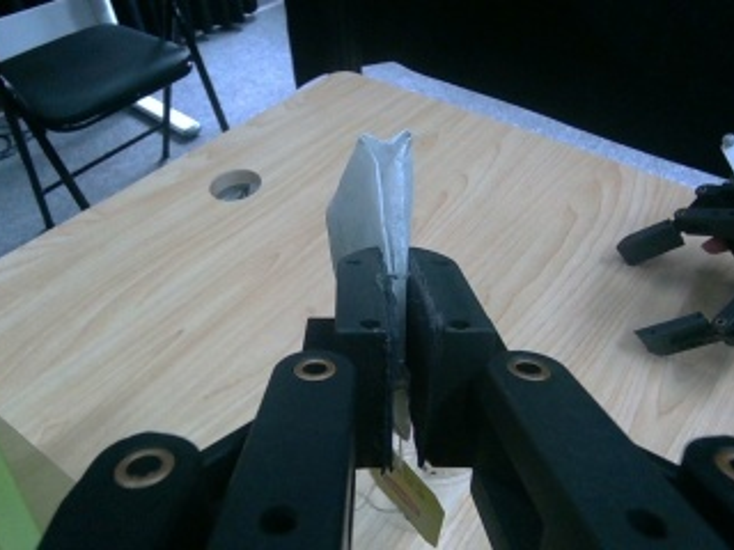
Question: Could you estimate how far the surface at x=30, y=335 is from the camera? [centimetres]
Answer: about 35.5 cm

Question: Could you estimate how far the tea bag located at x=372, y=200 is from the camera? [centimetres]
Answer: about 11.7 cm

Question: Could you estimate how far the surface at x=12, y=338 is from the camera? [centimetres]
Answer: about 35.4 cm

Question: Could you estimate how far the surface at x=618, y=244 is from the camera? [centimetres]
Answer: about 38.5 cm

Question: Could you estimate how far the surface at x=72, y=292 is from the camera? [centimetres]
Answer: about 38.2 cm

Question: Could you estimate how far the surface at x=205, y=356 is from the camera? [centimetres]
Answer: about 33.9 cm

